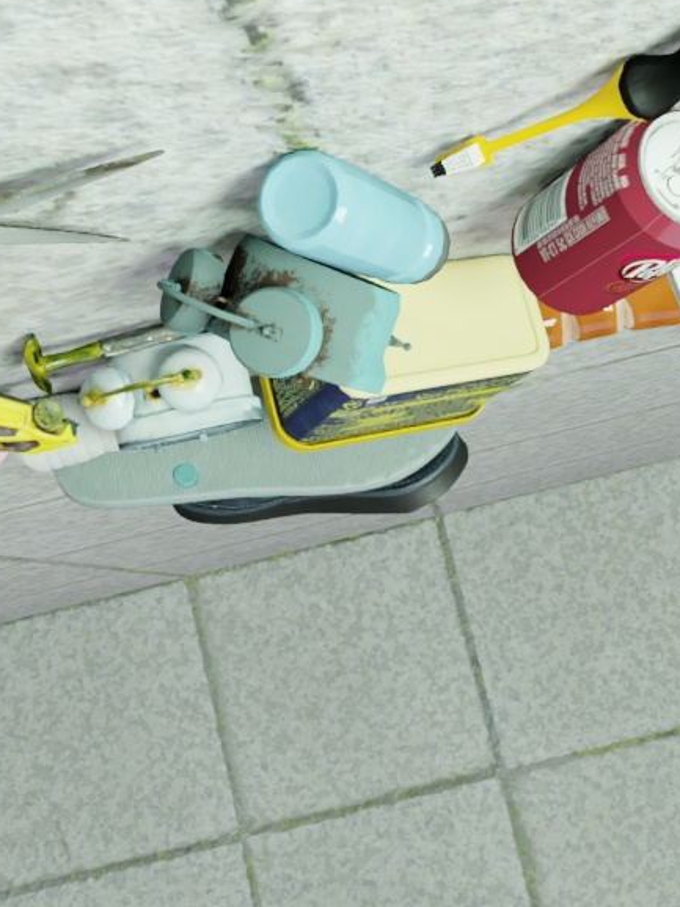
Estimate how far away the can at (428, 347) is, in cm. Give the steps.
Endpoints: (286, 443), (525, 285)
True size ≈ 16.1 cm
Apparent size = √((525 - 286)² + (443 - 285)²) = 287 px
Focal length ≈ 1440 px
Distance = focal length × true size / apparent size = 1440 × 16.1 / 287 = 80.8 cm
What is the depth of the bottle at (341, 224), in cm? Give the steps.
Endpoints: (262, 182), (445, 260)
True size ≈ 8.3 cm
Apparent size = √((445 - 262)² + (260 - 182)²) = 199 px
Distance = focal length × true size / apparent size = 1440 × 8.3 / 199 = 60.1 cm
